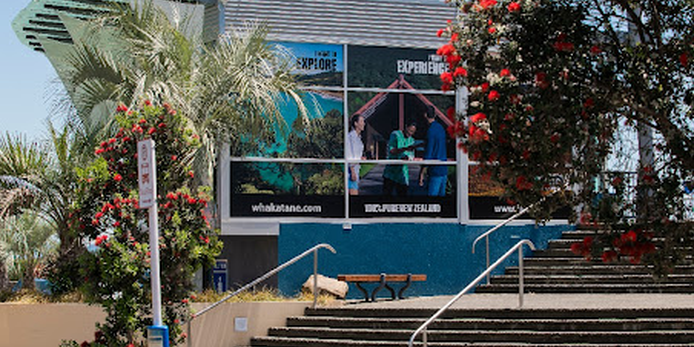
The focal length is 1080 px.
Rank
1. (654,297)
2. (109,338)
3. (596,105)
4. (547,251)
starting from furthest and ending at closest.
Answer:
(547,251), (654,297), (109,338), (596,105)

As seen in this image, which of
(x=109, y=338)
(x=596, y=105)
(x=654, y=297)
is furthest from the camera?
(x=654, y=297)

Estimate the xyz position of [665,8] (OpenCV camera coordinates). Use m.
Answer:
(2.96, -1.53, 9.97)

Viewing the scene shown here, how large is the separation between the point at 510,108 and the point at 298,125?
11278 millimetres

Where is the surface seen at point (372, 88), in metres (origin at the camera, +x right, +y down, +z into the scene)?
(0.49, -1.66, 20.95)

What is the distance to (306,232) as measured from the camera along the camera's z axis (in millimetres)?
20302

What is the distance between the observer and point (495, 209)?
21.5m

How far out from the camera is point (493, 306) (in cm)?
1571

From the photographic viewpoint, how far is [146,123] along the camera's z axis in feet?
44.8

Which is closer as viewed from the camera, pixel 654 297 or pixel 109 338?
pixel 109 338

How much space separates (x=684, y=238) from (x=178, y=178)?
22.0ft

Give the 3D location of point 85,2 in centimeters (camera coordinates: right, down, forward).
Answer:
(-520, -340, 2143)

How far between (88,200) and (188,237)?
1.40 meters

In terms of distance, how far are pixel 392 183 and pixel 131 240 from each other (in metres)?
8.36

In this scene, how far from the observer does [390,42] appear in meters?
21.2

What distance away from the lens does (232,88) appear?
1715 centimetres

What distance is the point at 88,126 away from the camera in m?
17.9

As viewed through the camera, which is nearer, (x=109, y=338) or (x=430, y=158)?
(x=109, y=338)

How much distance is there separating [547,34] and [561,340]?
5.59 metres

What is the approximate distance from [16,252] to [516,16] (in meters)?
11.8

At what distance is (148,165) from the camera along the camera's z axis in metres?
10.3

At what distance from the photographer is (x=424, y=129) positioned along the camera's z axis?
2116cm

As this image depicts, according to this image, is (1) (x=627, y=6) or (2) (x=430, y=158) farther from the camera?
(2) (x=430, y=158)
